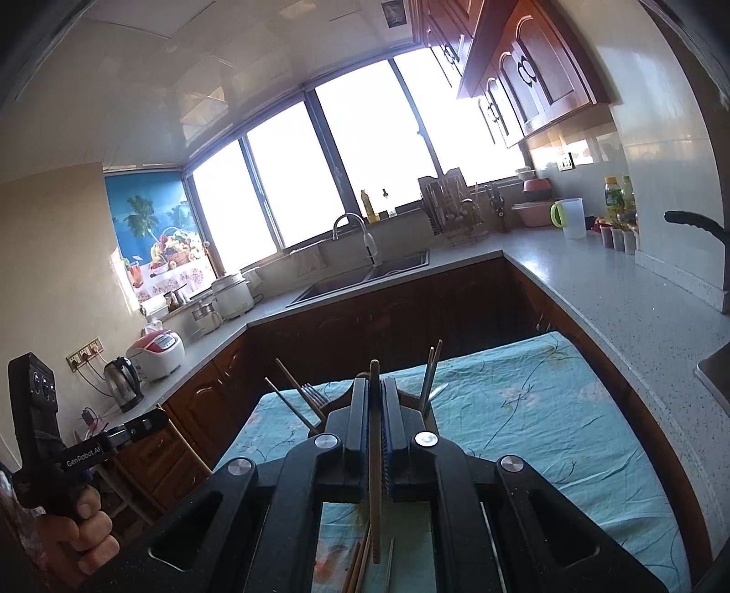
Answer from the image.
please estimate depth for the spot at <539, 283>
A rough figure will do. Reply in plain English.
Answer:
Around 0.7 m.
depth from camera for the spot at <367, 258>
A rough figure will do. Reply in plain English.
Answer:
Close to 1.7 m.
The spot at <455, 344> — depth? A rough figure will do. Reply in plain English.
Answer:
Maybe 1.3 m.
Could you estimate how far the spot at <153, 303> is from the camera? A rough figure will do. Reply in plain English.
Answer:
1.3 m, roughly.
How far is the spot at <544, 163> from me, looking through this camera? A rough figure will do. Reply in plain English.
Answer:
That's 1.3 m.
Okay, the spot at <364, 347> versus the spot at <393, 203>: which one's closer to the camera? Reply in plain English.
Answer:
I'd say the spot at <364, 347>.
